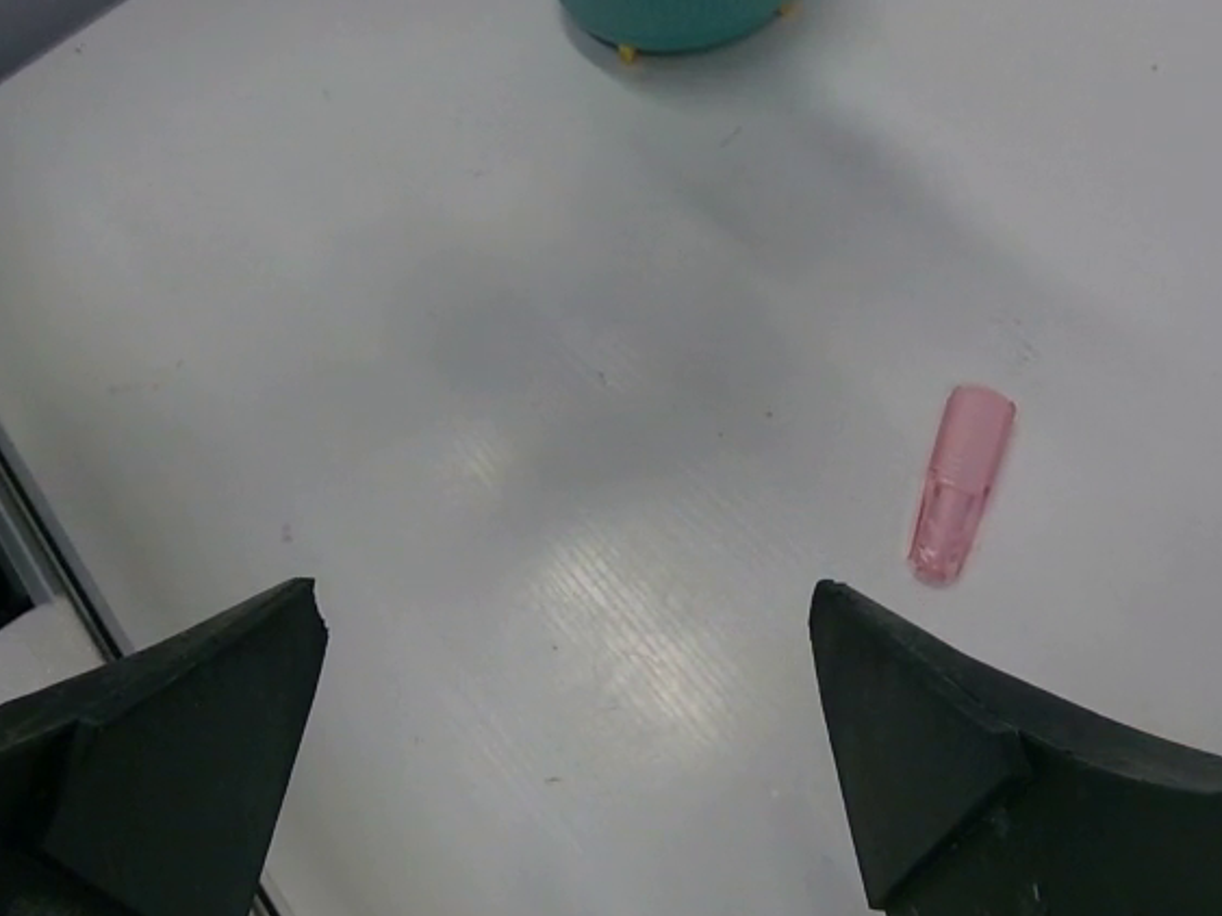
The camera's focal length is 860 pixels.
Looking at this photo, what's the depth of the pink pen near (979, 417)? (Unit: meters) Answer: about 0.350 m
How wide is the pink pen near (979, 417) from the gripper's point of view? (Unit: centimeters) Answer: about 2.5 cm
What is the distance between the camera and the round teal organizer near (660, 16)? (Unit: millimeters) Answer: about 421 mm
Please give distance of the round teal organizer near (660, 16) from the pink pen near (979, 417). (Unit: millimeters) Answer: about 252 mm
